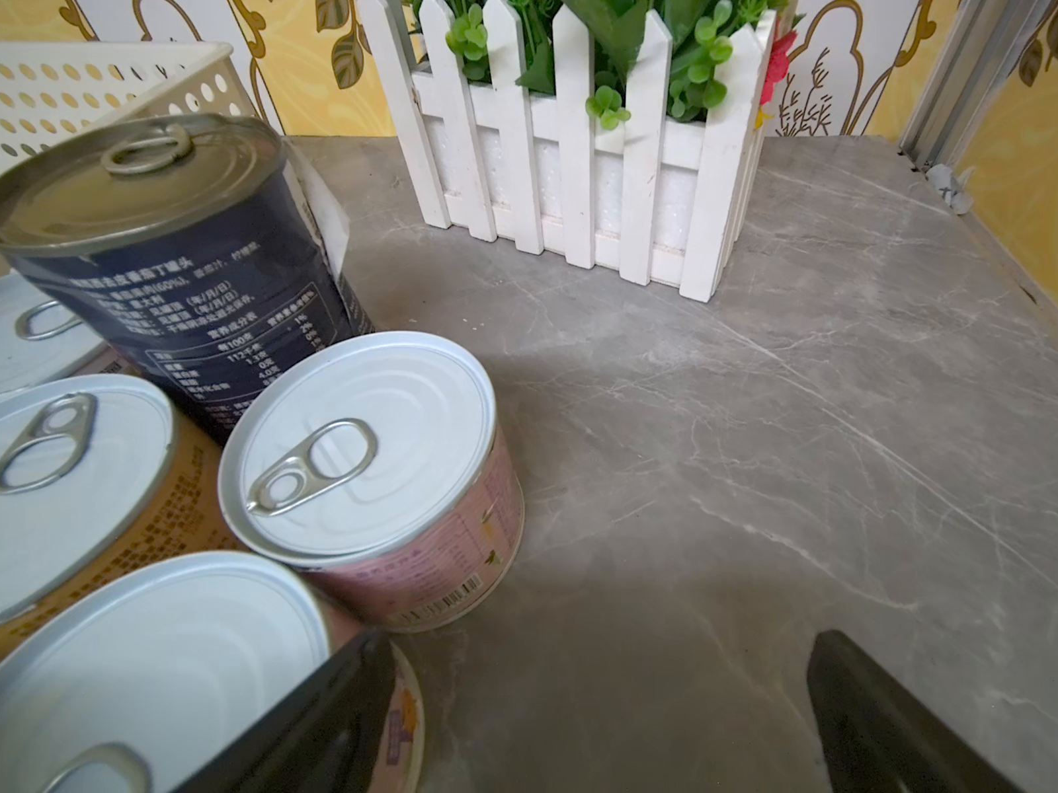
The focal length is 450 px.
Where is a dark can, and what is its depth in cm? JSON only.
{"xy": [157, 224], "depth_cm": 11.1}
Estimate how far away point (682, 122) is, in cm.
20.5
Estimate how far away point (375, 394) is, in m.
0.138
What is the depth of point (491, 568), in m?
0.151
